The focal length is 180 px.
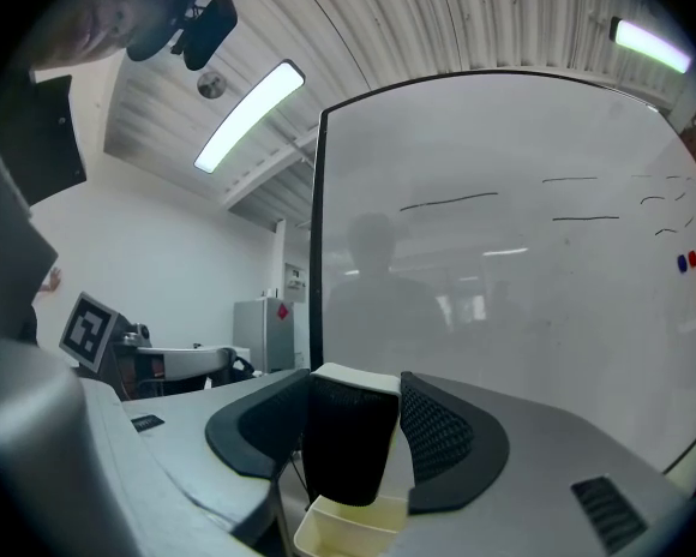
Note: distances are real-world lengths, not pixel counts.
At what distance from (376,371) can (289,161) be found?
6.792 ft

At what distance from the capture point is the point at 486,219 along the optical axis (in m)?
0.18

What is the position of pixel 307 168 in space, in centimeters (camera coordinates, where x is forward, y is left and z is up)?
(207.0, 51.5, 137.7)

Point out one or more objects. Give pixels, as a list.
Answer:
- open box (347,529)
- eraser (348,455)

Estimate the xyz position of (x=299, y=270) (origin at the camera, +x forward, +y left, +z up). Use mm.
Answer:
(3172, 860, 138)

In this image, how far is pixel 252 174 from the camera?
192.0 cm

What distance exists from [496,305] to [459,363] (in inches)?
2.84

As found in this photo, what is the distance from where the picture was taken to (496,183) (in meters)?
0.18

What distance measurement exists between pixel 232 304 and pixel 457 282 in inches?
105.07

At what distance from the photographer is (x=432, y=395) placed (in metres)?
0.07

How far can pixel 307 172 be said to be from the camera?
6.977 feet

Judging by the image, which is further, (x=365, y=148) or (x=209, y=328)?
(x=209, y=328)

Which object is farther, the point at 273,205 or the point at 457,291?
the point at 273,205

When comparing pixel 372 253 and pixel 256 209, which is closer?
pixel 372 253

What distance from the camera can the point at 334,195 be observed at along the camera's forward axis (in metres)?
0.28

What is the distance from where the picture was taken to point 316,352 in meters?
0.23

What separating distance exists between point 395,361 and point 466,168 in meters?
0.27

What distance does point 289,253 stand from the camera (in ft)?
9.95
